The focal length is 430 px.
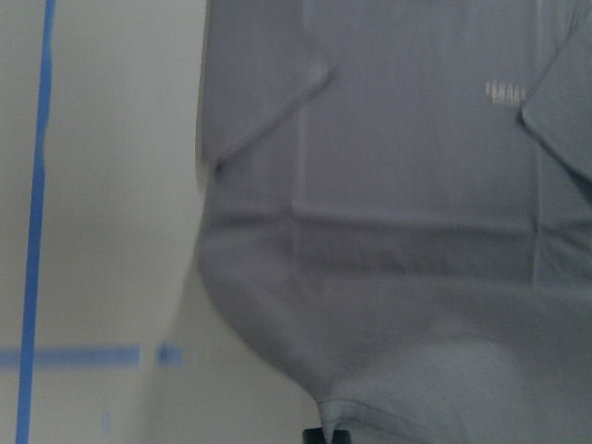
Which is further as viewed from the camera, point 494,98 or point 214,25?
point 494,98

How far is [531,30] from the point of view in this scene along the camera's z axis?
1.476 ft

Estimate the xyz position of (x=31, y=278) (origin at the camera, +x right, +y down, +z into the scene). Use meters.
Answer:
(-0.202, 0.042, 0.328)

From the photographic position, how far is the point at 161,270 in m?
0.35

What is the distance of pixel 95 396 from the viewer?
1.083 feet

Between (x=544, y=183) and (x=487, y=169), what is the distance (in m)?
0.07

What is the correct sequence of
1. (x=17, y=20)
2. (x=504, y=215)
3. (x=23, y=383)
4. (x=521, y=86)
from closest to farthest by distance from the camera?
(x=23, y=383), (x=17, y=20), (x=504, y=215), (x=521, y=86)

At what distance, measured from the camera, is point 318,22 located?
38.8cm

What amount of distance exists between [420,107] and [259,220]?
19.0 cm

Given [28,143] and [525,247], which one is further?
[525,247]

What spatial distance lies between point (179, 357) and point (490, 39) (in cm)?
42.5

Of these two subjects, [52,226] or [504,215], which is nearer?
[52,226]

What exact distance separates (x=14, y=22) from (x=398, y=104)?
330mm

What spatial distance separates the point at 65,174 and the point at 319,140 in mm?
211

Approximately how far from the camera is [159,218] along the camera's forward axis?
358 millimetres

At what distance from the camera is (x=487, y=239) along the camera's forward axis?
1.330ft

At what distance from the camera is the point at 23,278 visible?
12.83 inches

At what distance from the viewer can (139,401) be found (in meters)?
0.34

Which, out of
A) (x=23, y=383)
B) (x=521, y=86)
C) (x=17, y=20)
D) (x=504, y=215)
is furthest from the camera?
(x=521, y=86)

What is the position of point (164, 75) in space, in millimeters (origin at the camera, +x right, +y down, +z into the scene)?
(-113, -128, 368)

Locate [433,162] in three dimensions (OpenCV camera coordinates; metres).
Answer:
(0.128, -0.058, 0.403)

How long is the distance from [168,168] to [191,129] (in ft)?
0.13

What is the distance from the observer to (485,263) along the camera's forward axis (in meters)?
0.40
